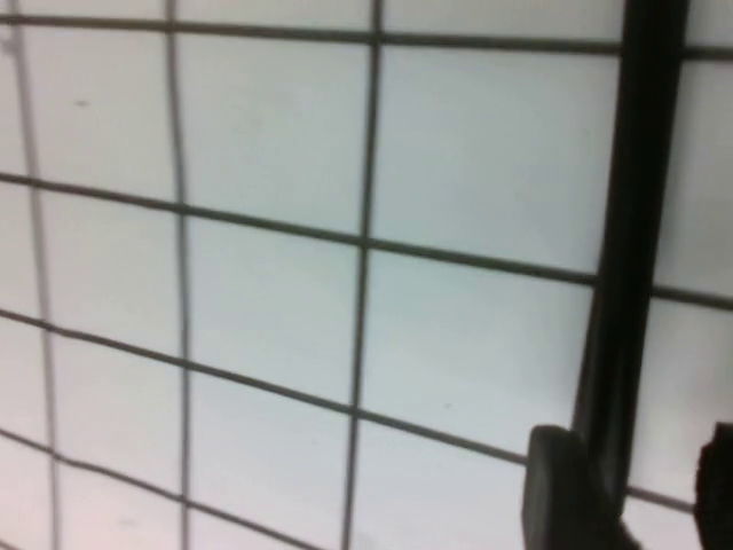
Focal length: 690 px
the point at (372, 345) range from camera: 20.2 centimetres
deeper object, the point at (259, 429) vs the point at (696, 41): the point at (259, 429)
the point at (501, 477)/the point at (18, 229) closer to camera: the point at (501, 477)
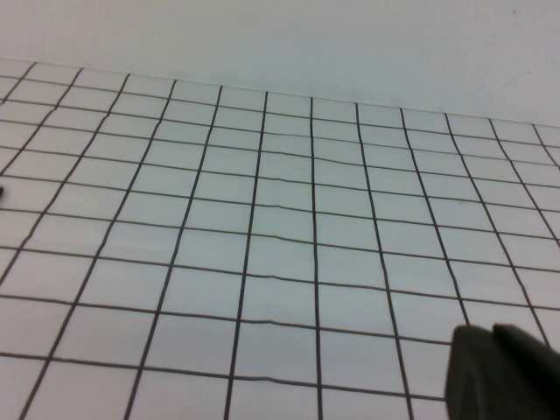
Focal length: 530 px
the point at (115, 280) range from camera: 38.5 centimetres
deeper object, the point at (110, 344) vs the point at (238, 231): the point at (238, 231)
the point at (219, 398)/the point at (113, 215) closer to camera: the point at (219, 398)
